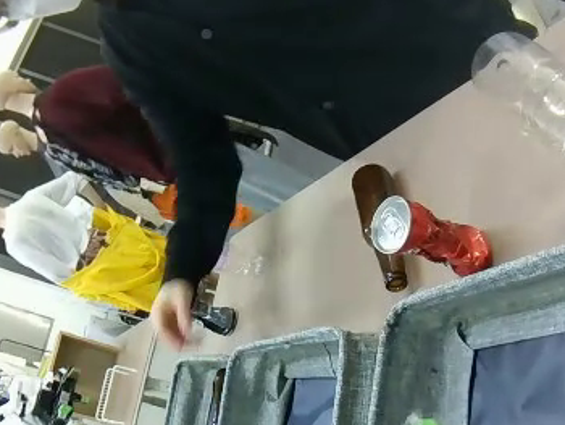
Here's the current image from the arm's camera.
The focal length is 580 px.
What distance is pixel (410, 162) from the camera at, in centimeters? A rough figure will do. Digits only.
76
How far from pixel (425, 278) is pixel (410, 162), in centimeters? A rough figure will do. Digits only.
18
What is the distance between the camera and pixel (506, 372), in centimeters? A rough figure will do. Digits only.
47
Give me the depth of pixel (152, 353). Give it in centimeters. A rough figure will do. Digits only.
240
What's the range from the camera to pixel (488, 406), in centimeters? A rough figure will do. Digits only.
47
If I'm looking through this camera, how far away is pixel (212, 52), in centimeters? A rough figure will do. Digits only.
79
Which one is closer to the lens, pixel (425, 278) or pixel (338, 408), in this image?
pixel (338, 408)
